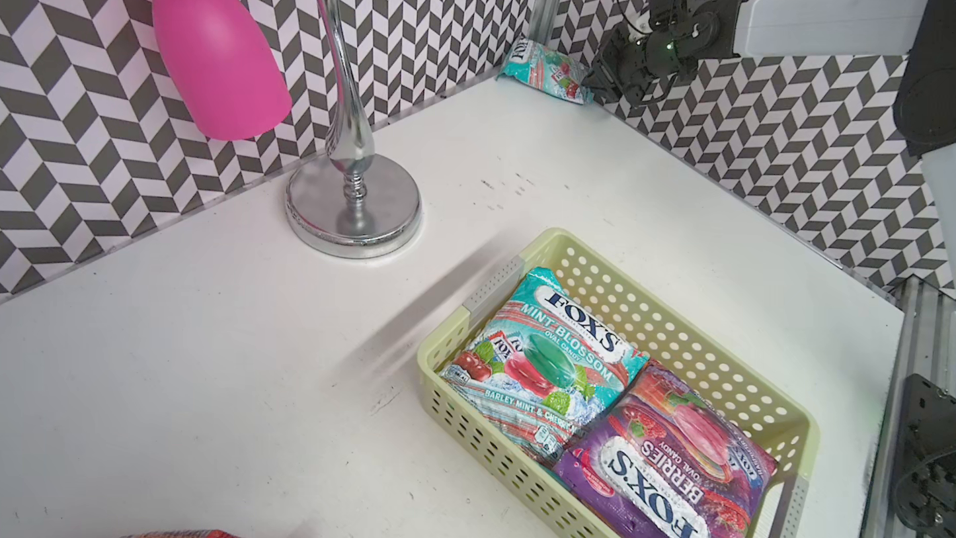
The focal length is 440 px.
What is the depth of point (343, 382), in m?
0.40
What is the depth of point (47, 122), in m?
0.34
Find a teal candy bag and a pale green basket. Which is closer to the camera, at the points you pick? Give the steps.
Teal candy bag: pixel (545, 369), depth ≈ 36.5 cm
Pale green basket: pixel (606, 292), depth ≈ 44.2 cm
Depths: 36.5 < 44.2
Closer: teal candy bag
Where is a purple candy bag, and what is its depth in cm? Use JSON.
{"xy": [664, 468], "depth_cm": 33.7}
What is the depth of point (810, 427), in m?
0.38
